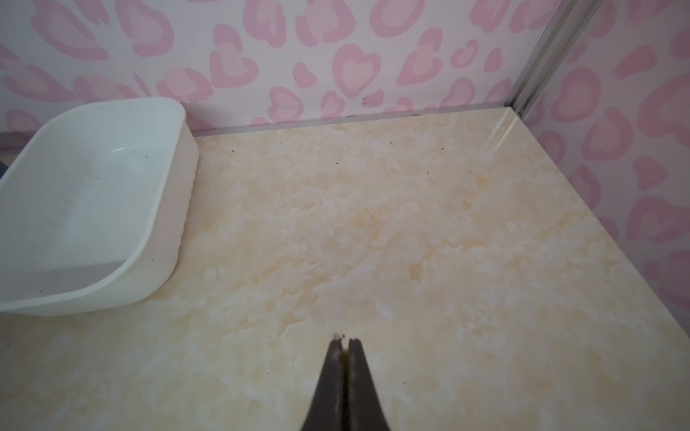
For point x=74, y=140 and point x=589, y=162, which is farther from the camera?
point x=589, y=162
Now find how far point x=626, y=168 is from point x=142, y=146. Measure in inches. Roughly is fine.
26
Could you estimate how far point x=142, y=146 is from the camera in inches? Roughly is fine.
14
In this image, is point x=266, y=161 over 29 inches away from the camera? Write 1 for yes and 0 for no.
0
I'm trying to figure out if point x=495, y=58 or point x=613, y=71 is closer to the camera. Which?
point x=613, y=71
